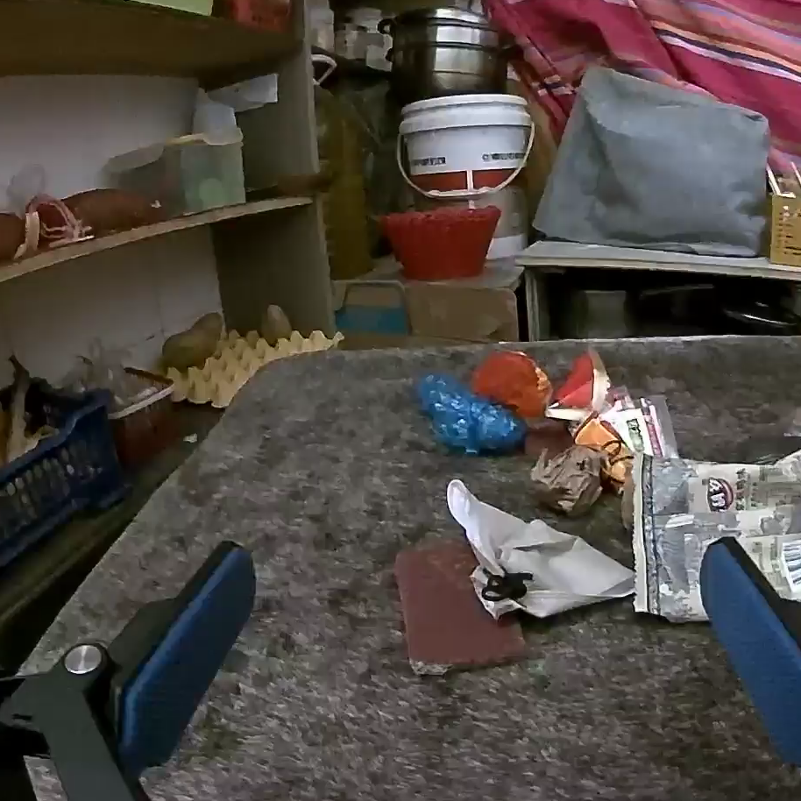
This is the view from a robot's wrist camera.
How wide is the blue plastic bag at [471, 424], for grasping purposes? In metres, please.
Around 0.047m across.
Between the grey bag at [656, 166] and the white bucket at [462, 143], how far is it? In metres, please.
roughly 0.413m
